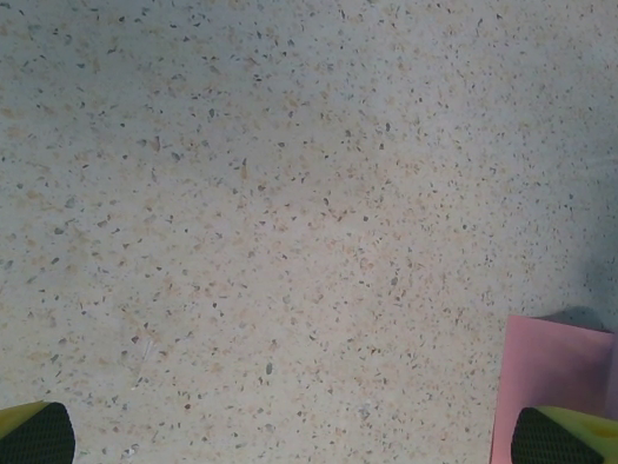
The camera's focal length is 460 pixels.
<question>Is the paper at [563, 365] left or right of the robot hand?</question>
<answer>Right.</answer>
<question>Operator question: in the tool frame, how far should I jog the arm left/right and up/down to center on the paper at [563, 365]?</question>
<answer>Right: 19.4 centimetres and down: 14.3 centimetres.</answer>
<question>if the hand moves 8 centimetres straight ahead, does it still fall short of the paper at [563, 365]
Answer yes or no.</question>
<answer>Yes.</answer>
